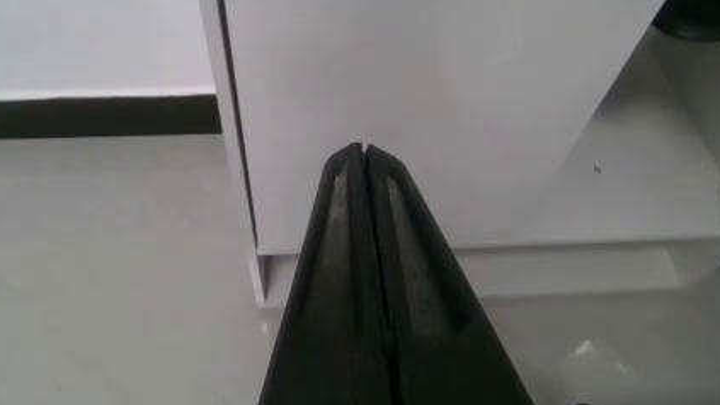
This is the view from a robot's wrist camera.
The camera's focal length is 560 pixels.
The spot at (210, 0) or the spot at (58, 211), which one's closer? the spot at (210, 0)
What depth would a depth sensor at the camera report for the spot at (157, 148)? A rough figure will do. 0.63 meters
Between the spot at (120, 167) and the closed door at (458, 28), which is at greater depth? the spot at (120, 167)
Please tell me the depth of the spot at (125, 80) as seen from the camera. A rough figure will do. 0.58 meters
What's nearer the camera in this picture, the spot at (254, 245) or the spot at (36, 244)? the spot at (254, 245)
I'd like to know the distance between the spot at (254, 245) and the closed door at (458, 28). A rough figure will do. 0.25 meters
